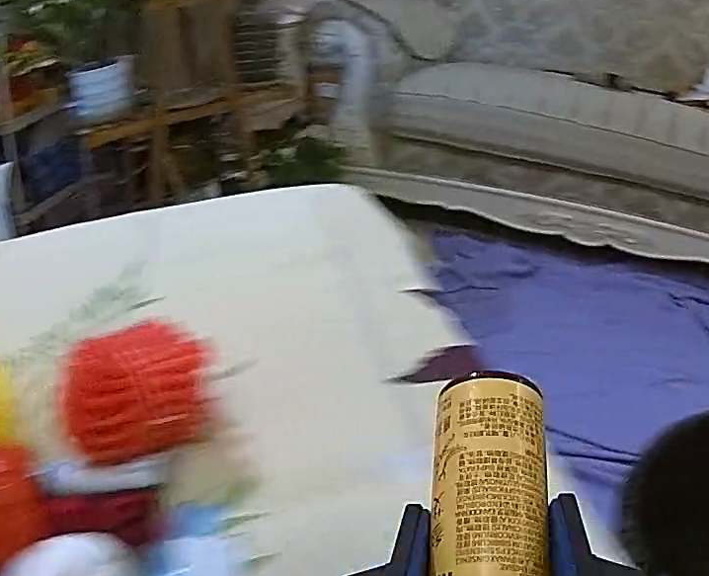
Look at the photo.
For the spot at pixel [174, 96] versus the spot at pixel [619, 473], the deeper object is the spot at pixel [174, 96].
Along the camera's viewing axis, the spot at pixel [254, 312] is 0.33 m out.
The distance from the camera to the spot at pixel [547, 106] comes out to 1.53 m.
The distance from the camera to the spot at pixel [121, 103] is 1.29 m.
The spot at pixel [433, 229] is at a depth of 1.82 m.
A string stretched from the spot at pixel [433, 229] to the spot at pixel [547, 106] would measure 0.51 m.
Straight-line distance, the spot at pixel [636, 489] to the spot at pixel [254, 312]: 0.23 m.
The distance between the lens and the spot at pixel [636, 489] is 0.29 m.
